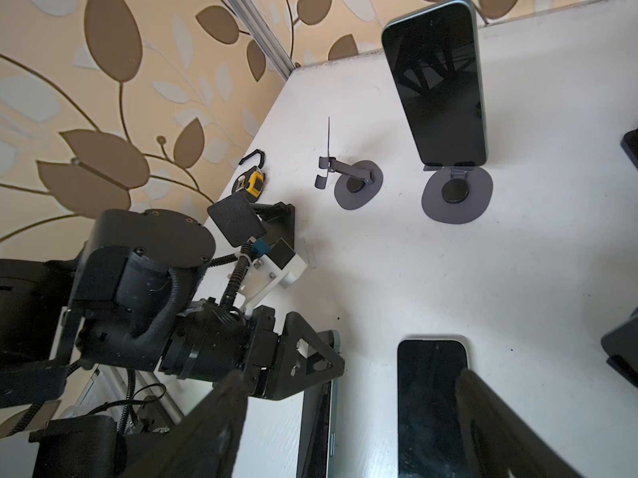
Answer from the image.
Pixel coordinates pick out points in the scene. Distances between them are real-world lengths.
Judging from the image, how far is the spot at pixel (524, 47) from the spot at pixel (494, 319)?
14.5in

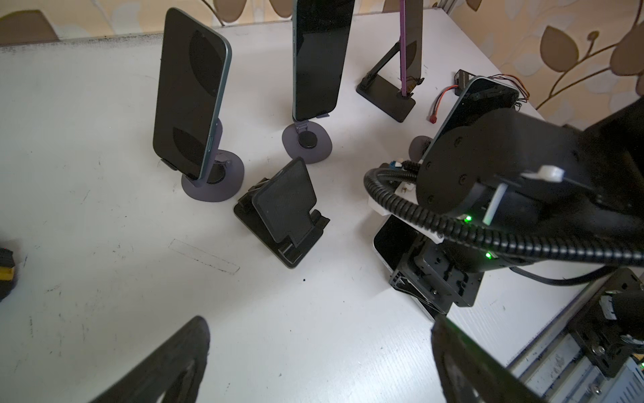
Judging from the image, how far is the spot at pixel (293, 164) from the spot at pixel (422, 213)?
5.4in

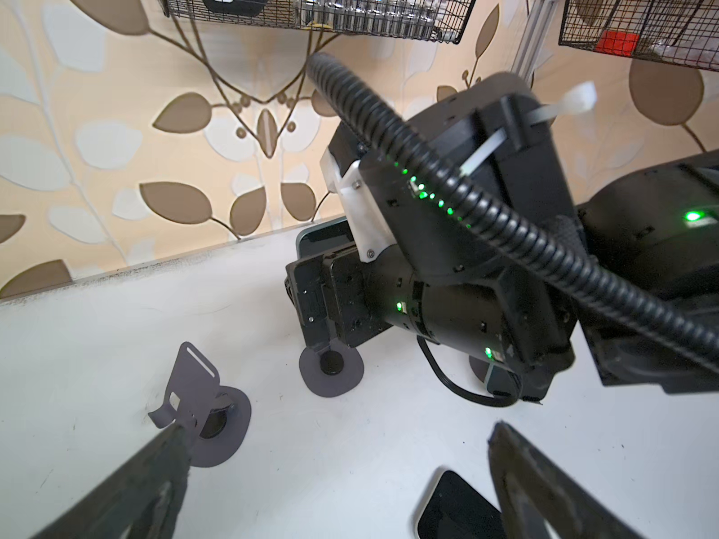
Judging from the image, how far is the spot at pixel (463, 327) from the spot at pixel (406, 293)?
1.7in

